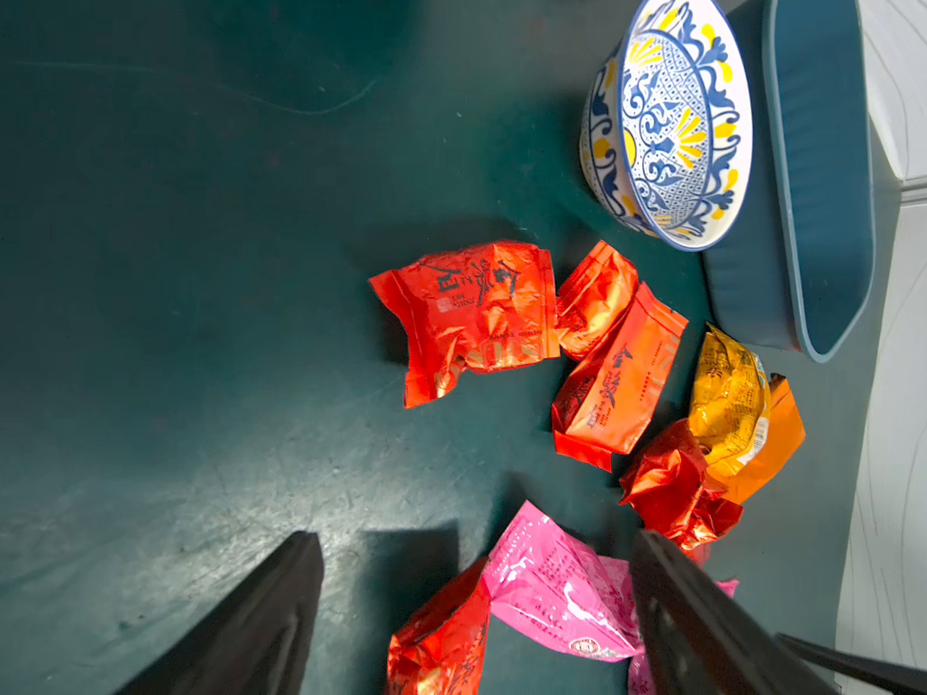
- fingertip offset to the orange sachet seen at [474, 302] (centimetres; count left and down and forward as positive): [0.3, -2.7, 9.0]
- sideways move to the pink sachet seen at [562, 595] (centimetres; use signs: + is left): -4.3
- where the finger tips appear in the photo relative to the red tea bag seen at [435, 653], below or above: above
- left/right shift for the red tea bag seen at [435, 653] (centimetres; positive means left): 1.8
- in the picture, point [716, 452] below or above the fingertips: above
